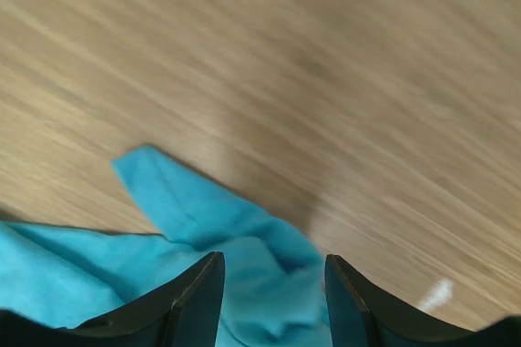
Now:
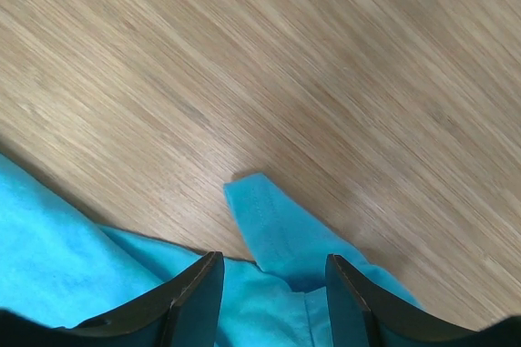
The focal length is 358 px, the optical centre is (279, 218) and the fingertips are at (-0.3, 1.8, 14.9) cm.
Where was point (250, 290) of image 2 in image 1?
[163, 260]
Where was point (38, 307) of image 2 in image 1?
out of view
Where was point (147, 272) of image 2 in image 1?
[61, 260]
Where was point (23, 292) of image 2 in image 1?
out of view
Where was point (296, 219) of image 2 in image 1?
[192, 184]
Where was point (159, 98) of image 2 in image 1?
[34, 87]
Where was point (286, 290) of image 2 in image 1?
[193, 253]
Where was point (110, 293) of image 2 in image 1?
[27, 286]
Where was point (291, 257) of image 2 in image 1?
[195, 223]
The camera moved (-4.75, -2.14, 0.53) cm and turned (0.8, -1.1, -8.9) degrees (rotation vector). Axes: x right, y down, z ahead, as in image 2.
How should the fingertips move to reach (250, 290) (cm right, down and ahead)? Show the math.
Same point in image 1: (163, 260)
Lens distortion: small
Without the rotation = (163, 260) rotated by (-0.8, 1.1, 8.9) degrees = (165, 247)
Parallax in x = 165 - 250 = -85 px
Pixels from centre = 165 - 279 = -114 px
Depth = (focal length * move right - pixels from centre * move ahead) / parallax = (358 * (-4.75) - (-114) * 0.53) / (-85) = (-1700.5 - (-60.42)) / (-85) = -1640.08 / (-85) = 19.3 cm
Right of the camera = (x - centre x) * depth / focal length = (250 - 279) * 19.3 / 358 = -1.6 cm
Down from the camera = (y - centre y) * depth / focal length = (290 - 218) * 19.3 / 358 = 3.9 cm
From the fingertips = (right, down, depth) - fingertips = (-1.6, 3.9, 19.3) - (-0.3, 1.8, 14.9) = (-1.3, 2.1, 4.4) cm
Between the fingers? no
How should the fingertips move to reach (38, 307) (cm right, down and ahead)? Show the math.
Same point in image 1: out of view, so can't triangulate
Depth by eye ~ 20.1 cm
Right of the camera ~ -13.7 cm
Down from the camera ~ 5.1 cm
From the fingertips = (right, down, depth) - fingertips = (-13.7, 5.1, 20.1) - (-0.3, 1.8, 14.9) = (-13.4, 3.3, 5.2) cm
Between the fingers? no
